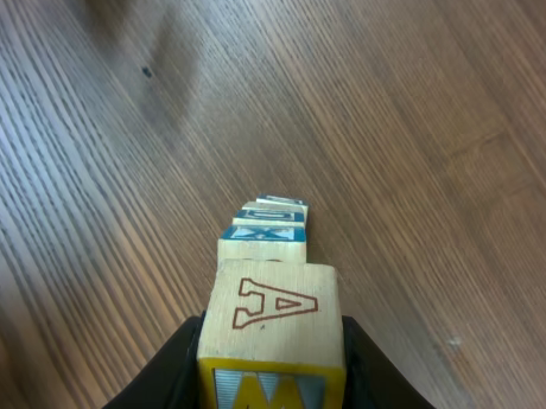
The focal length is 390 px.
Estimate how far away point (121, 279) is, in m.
0.26
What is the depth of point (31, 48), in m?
0.25
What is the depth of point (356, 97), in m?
0.24
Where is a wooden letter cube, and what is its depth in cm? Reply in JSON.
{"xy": [271, 339], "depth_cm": 7.7}
